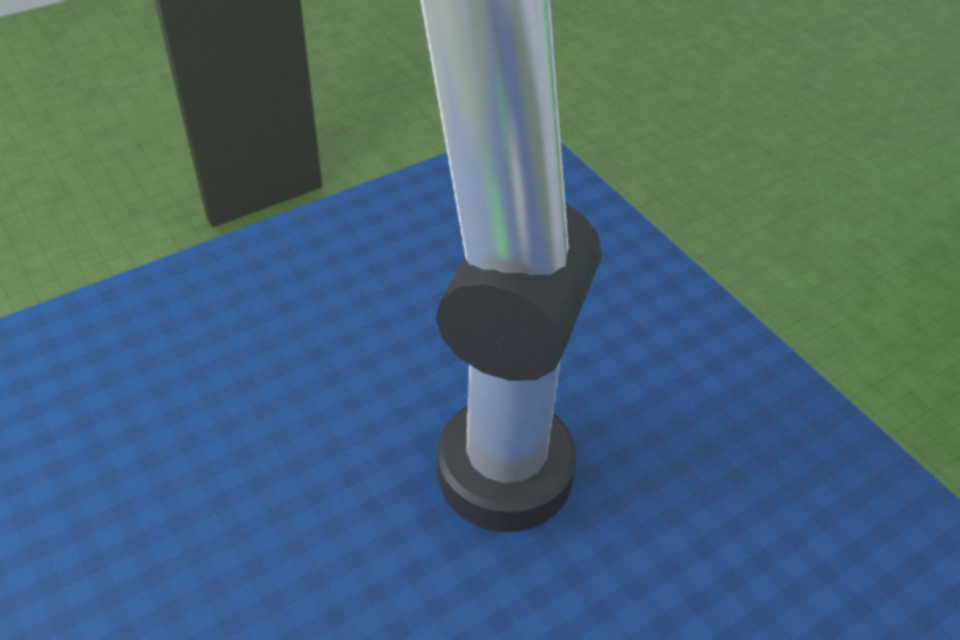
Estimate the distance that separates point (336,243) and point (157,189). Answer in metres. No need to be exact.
1.62 meters.
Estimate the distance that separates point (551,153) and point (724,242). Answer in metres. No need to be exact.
1.87 meters.
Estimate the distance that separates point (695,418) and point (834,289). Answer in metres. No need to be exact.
1.56 meters.
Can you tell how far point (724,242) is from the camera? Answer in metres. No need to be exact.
2.27 meters.
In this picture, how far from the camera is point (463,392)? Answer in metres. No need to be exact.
0.77 meters.
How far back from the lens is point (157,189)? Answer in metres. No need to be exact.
2.34 meters.
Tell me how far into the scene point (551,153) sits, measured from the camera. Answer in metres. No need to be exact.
0.49 meters.
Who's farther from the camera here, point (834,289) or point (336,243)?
Point (834,289).
